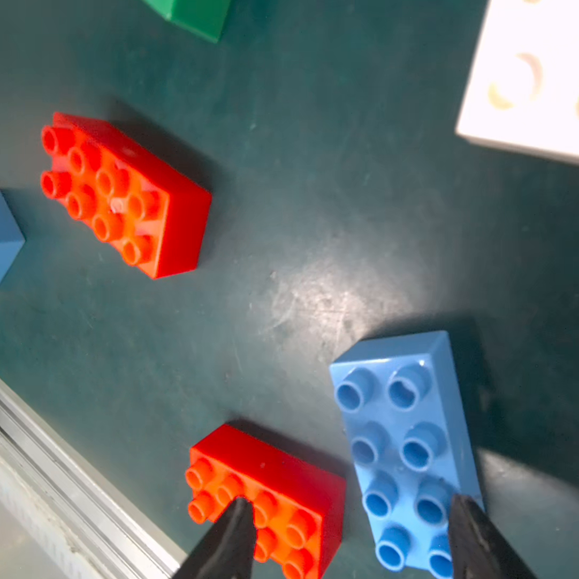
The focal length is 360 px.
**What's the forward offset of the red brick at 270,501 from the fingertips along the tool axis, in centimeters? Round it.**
Something like 3 cm.

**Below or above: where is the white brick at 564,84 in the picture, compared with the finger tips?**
The white brick at 564,84 appears above the finger tips in the picture.

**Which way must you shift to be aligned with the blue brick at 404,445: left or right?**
Easy: right.

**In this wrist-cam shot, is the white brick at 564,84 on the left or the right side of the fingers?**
From what I can see, right.

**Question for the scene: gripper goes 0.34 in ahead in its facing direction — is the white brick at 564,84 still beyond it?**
Yes.

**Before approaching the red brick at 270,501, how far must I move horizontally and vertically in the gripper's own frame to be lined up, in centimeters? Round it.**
In the end effector's frame, pointing the fingers straight at the red brick at 270,501 calls for a shift of 3 cm to the left and 3 cm down.

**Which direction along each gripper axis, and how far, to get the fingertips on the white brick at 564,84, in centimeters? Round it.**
Move the gripper 4 cm to the right, 9 cm up and 2 cm forward.

